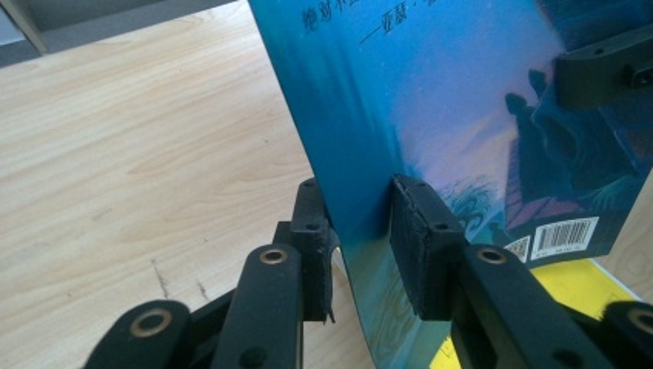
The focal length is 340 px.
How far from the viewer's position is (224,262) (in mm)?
232

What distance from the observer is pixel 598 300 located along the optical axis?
22.3 centimetres

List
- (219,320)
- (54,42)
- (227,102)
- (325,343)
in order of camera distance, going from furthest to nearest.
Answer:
(54,42), (227,102), (325,343), (219,320)

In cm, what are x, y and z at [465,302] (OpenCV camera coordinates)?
(2.9, 2.4, 6.9)

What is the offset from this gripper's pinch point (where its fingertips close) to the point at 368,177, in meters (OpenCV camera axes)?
(0.002, -0.009, -0.022)

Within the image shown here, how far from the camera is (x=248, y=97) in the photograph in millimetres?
319

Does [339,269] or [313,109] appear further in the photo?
[339,269]

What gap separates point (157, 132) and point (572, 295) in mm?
341

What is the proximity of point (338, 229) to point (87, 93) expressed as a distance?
32.9cm

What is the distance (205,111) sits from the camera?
0.306 m

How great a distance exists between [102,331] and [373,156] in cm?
21.2

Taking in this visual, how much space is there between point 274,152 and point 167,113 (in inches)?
4.27

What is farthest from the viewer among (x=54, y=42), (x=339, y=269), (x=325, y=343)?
(x=54, y=42)

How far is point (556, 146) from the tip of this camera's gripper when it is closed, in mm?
106

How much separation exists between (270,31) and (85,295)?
22.9 cm

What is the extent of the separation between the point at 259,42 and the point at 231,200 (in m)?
0.201

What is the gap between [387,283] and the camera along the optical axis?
11.1 centimetres

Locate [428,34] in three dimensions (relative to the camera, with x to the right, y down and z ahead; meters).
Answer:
(0.027, -0.041, 0.090)

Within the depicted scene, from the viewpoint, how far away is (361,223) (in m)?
0.094

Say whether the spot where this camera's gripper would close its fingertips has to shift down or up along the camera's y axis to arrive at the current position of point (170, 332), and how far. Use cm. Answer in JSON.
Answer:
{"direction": "down", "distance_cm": 1.7}

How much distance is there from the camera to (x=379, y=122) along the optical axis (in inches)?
3.53

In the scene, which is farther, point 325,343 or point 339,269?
point 339,269

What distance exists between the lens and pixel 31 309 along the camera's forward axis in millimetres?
207

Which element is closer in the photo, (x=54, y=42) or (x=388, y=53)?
(x=388, y=53)

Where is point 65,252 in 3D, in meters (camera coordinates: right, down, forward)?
(-0.180, 0.047, 0.228)

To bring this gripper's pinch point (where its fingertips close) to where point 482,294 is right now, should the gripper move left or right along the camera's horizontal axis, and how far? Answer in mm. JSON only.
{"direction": "right", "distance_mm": 18}

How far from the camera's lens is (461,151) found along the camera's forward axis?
12.0cm
